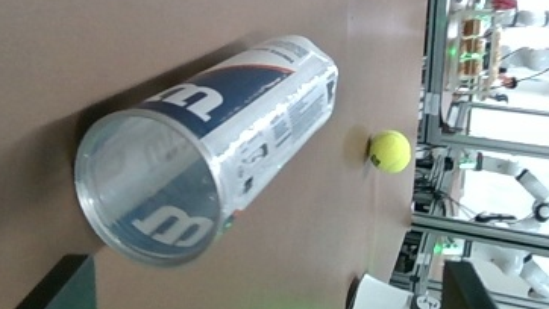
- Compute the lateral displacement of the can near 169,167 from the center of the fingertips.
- 54 mm to the left.
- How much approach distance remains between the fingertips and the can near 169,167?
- 109 mm.
